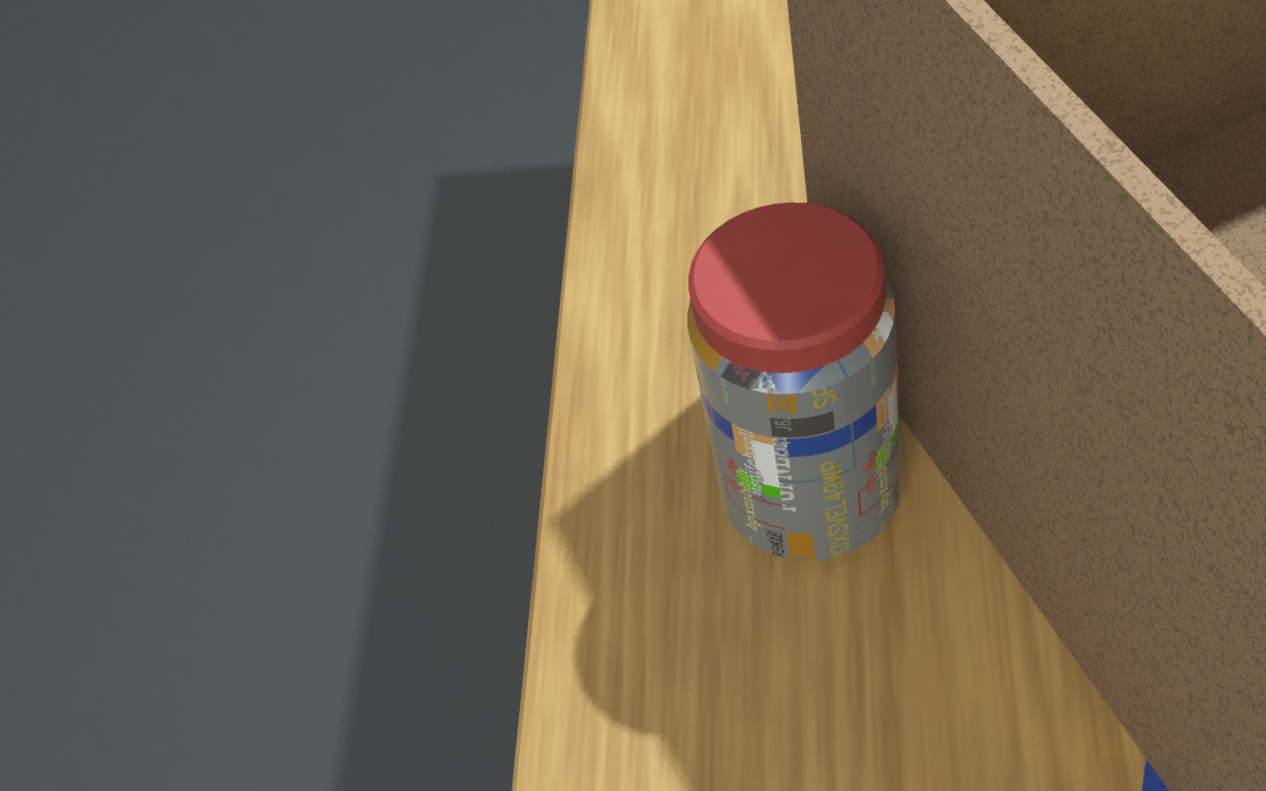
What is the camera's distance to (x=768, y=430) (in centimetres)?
51.7

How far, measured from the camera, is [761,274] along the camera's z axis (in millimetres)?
503

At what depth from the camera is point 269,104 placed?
6.473ft

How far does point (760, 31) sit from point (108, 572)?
1059 mm

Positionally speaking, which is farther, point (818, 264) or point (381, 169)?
point (381, 169)

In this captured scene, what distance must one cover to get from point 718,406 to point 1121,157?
17.9cm

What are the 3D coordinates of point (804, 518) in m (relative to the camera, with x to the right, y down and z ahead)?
(0.058, 0.042, 0.554)

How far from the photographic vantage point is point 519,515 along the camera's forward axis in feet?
5.093

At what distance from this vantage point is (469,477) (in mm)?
1589

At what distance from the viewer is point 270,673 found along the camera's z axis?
4.884ft

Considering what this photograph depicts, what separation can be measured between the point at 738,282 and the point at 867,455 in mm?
78

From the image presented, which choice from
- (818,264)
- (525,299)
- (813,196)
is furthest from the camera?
(525,299)

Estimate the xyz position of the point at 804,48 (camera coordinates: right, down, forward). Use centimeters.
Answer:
(5.6, -11.4, 53.9)

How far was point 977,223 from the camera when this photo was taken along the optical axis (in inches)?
18.24

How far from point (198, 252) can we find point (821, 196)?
53.81 inches

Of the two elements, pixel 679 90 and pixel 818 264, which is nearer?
pixel 818 264

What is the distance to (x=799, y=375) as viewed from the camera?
498 millimetres
